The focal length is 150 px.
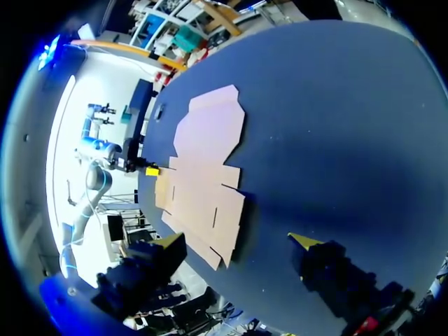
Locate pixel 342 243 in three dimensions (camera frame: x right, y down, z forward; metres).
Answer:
(0.143, 0.084, 0.140)

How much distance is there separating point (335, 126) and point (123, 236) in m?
2.299

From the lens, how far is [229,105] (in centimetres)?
28.5

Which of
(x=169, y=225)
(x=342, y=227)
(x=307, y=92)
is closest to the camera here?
(x=342, y=227)

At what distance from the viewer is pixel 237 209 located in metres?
0.250

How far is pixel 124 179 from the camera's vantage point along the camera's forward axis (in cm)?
244.3

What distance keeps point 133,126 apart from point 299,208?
1624mm

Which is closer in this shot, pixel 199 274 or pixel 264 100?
pixel 264 100

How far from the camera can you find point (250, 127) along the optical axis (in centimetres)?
24.9

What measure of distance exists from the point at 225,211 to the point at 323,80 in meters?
0.290

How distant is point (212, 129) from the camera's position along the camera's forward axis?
31.4 cm

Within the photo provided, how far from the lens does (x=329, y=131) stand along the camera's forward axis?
163 millimetres

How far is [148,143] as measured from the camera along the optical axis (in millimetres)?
652

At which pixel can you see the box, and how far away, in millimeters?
[207, 168], 317 millimeters

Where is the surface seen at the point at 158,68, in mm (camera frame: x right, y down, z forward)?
(-1748, -2540, 2301)

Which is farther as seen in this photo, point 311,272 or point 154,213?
point 154,213

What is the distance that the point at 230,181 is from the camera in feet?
0.881

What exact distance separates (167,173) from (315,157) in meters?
0.417
